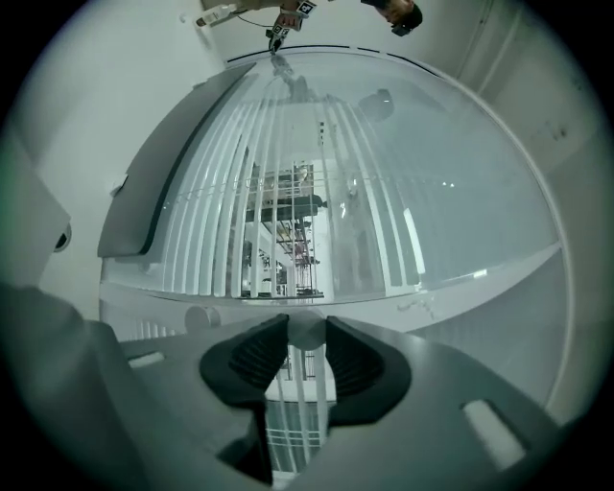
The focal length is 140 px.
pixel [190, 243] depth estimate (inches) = 6
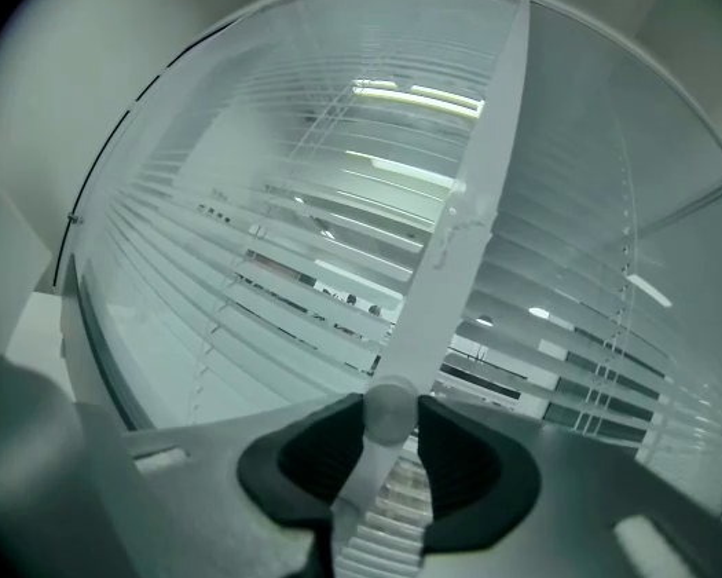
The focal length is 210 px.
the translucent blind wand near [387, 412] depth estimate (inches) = 4
